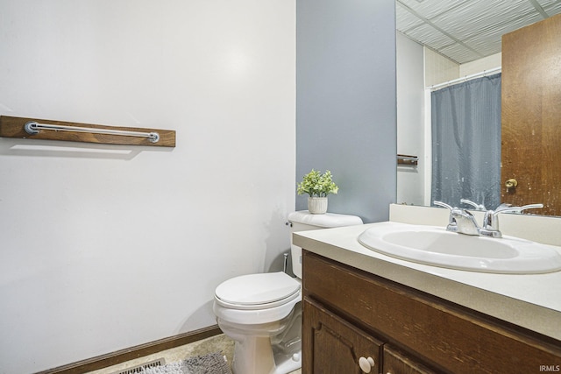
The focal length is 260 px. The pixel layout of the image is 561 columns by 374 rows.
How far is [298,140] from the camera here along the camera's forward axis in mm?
1869

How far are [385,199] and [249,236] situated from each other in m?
0.89

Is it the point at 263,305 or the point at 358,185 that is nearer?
the point at 263,305

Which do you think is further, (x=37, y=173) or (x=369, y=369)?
(x=37, y=173)

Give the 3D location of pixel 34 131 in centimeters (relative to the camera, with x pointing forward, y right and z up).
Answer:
(115, -110, 25)

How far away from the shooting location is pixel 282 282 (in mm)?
1327

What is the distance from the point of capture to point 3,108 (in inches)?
44.7

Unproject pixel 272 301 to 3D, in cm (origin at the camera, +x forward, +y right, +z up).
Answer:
(112, -4, -50)

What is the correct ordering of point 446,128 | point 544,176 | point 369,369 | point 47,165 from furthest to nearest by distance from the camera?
point 47,165 → point 446,128 → point 544,176 → point 369,369

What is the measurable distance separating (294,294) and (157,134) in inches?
42.8

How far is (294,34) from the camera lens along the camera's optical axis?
6.20 ft

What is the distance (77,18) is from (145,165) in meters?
0.77

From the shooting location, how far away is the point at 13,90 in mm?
1153

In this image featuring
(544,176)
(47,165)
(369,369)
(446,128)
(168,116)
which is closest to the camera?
(369,369)

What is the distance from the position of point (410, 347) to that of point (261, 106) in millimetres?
1546

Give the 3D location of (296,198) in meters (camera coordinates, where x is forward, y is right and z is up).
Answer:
(1.88, 0.12, -0.08)

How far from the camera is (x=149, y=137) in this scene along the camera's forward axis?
54.2 inches

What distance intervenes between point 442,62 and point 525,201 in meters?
0.61

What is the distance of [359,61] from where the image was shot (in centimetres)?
140

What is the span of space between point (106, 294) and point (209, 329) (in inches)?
24.2

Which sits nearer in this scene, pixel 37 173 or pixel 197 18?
pixel 37 173

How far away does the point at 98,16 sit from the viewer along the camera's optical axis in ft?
4.25

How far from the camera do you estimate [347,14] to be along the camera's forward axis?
1.47 meters
